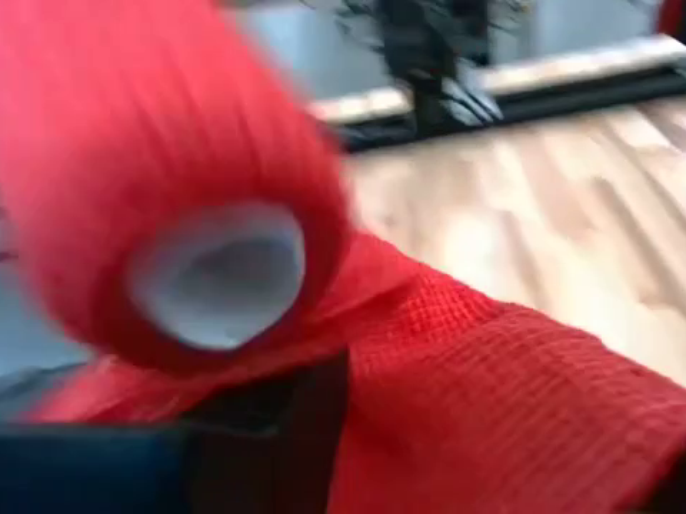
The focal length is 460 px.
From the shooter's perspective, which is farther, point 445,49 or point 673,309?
point 445,49

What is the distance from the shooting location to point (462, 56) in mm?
574

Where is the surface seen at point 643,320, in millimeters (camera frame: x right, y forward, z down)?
(244, 352, 52)

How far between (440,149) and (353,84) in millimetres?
2087

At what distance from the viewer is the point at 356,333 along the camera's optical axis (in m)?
0.100

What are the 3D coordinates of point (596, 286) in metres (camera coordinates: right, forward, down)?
(0.224, 0.387, 0.026)

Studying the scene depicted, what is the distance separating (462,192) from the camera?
0.523m

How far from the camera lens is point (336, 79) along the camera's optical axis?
261.5cm

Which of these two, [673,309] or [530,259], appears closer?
[673,309]

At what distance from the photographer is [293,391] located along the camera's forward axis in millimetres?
66

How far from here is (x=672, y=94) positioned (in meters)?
0.555

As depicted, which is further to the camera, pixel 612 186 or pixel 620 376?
pixel 612 186

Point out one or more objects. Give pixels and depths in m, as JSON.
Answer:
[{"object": "white core", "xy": [212, 271], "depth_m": 0.070}, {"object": "flat strip", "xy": [528, 386], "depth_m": 0.083}]

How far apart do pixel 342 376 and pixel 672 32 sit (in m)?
2.585

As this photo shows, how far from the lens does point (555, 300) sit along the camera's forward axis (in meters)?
0.388

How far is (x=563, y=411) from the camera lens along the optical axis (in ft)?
0.240

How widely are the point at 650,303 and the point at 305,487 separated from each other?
1.287 feet
